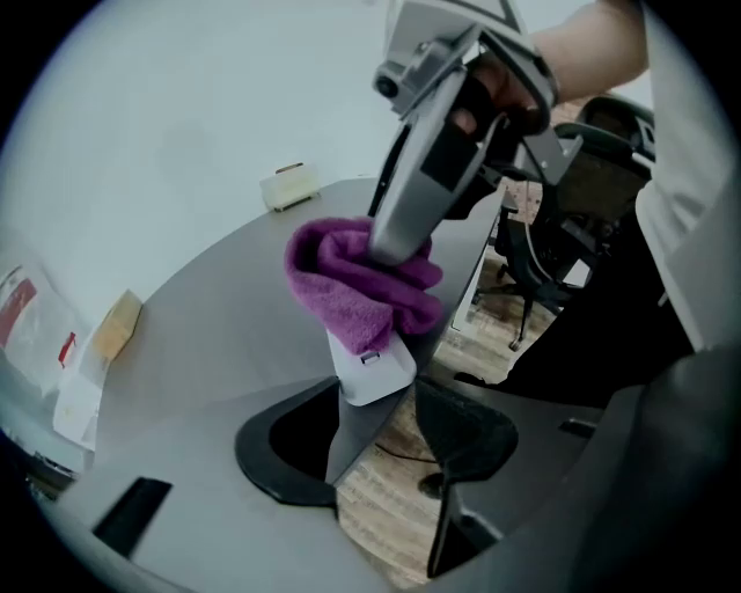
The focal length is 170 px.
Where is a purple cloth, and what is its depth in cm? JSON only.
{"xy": [359, 299], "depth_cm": 10.2}
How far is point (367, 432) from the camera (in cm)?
8.9
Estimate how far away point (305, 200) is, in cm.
61.6
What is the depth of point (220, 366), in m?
0.14
